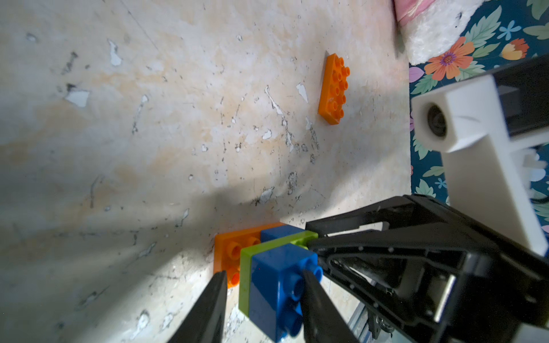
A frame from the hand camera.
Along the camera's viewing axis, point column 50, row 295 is 7.3 centimetres out.
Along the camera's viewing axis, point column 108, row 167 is 8.3 centimetres out.
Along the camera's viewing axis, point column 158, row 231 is 9.8 centimetres out.
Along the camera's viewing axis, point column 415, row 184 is 48.9 centimetres out.
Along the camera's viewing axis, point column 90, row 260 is 8.1 centimetres out.
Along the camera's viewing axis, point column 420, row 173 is 47.7 centimetres out.
